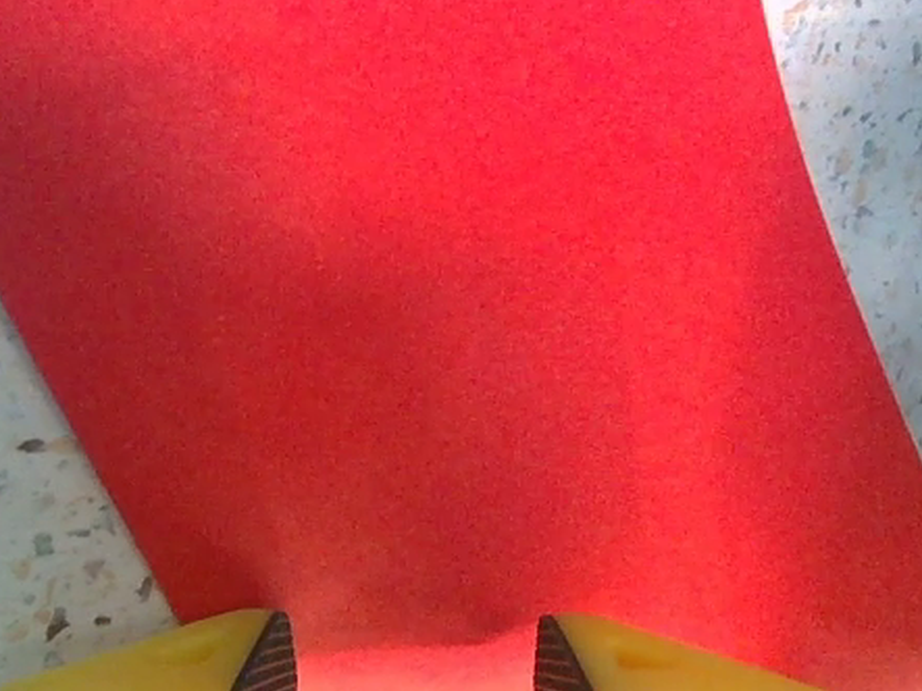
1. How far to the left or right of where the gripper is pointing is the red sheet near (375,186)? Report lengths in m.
From here, 0.004 meters left.
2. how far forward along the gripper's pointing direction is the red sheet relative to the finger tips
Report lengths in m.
Around 0.014 meters forward.
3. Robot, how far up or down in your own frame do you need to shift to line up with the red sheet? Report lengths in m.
Roughly 0.050 meters up.
